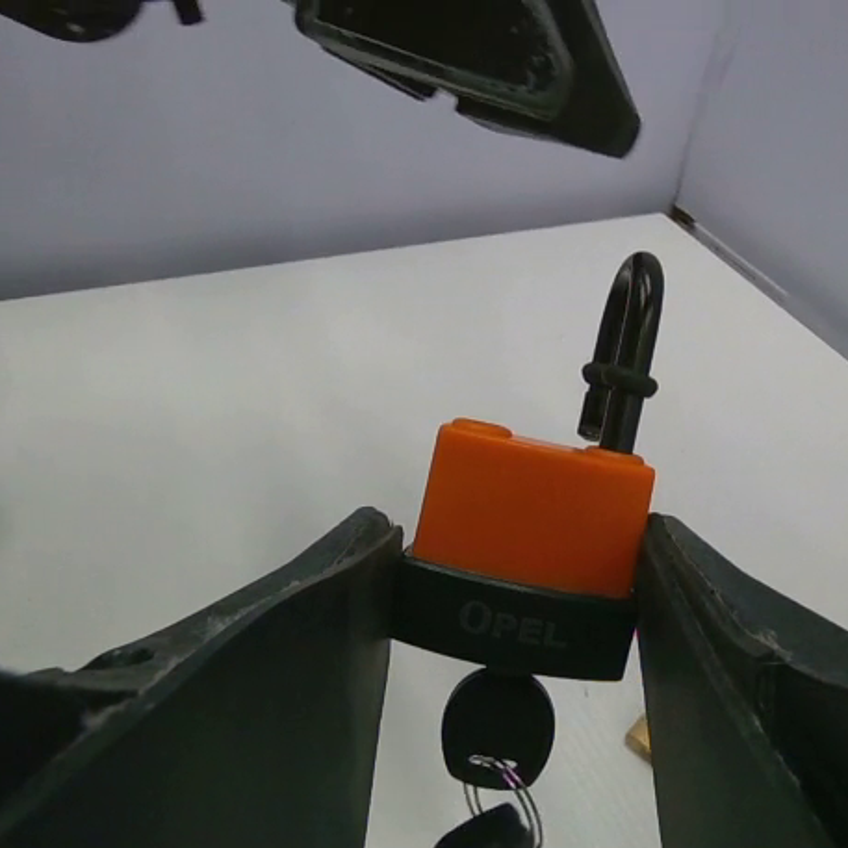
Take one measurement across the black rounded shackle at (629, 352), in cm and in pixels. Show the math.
True size ≈ 1.1 cm
Opposite edges: (594, 350), (651, 354)
Apparent size = √((651 - 594)² + (354 - 350)²) = 57 px
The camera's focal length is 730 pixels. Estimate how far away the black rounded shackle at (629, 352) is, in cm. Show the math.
Depth = focal length × true size / apparent size = 730 × 1.1 / 57 = 14.1 cm
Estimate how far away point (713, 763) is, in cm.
8.9
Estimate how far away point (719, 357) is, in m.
0.657
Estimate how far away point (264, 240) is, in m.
0.716
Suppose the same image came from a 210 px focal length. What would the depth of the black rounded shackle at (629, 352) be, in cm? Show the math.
Depth = focal length × true size / apparent size = 210 × 1.1 / 57 = 4.1 cm
